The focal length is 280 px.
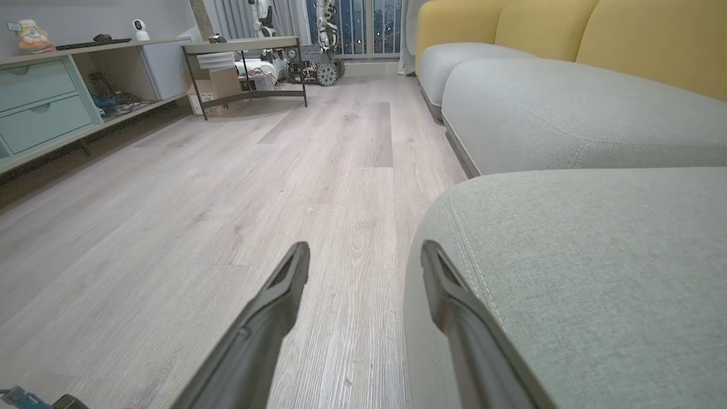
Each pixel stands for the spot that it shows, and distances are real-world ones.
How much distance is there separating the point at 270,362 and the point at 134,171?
156.3 cm

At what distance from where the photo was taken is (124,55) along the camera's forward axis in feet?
5.134

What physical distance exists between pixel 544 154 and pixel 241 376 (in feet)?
2.061

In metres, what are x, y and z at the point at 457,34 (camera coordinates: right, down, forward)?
(0.747, -1.330, 2.211)

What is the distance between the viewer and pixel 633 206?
0.258 meters

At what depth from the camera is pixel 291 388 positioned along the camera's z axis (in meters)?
0.472

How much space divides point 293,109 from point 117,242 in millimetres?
1425

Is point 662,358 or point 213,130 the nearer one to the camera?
point 662,358

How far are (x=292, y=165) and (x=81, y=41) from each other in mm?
1495

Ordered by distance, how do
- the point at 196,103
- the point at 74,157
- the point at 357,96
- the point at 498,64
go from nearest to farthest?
the point at 498,64, the point at 74,157, the point at 196,103, the point at 357,96

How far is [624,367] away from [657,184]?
0.818 ft

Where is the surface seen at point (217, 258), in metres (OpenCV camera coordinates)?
(-0.385, 0.146, 0.751)

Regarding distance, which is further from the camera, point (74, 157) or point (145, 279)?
point (74, 157)

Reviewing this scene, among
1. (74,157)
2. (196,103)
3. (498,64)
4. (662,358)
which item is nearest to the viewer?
(662,358)

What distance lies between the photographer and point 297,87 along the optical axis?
8.862ft

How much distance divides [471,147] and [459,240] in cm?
76.6

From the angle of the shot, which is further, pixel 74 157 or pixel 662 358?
pixel 74 157

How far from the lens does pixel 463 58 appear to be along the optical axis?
55.14 inches

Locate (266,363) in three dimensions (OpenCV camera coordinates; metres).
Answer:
(-0.026, 0.043, 0.076)

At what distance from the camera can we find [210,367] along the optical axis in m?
0.066

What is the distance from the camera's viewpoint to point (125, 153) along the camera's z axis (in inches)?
57.47

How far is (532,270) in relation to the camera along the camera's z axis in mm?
214

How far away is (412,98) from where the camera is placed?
6.967 ft
